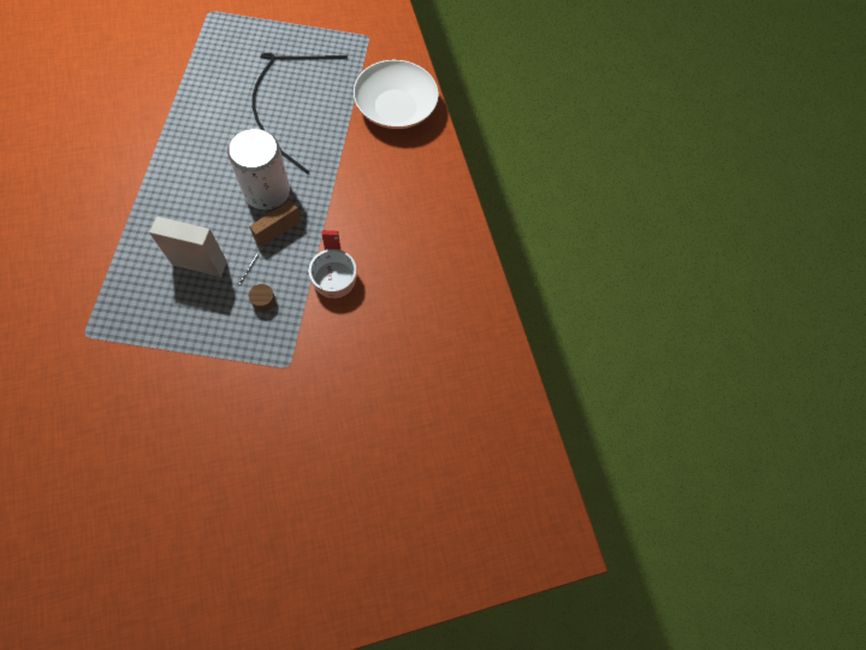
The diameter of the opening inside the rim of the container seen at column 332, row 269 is 6.3 cm.
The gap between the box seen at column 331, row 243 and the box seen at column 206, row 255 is 14.9 cm.
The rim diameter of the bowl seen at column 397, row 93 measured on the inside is 13.9 cm.
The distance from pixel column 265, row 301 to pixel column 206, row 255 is 10.2 cm.
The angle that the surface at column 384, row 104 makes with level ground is 0 degrees.
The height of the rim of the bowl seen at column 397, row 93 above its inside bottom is 3.3 cm.
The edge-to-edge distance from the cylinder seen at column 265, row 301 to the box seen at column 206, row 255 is 6.0 cm.
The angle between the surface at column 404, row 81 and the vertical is 56 degrees.
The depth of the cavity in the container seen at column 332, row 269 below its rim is 3.0 cm.
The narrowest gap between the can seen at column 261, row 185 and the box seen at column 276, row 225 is 2.3 cm.
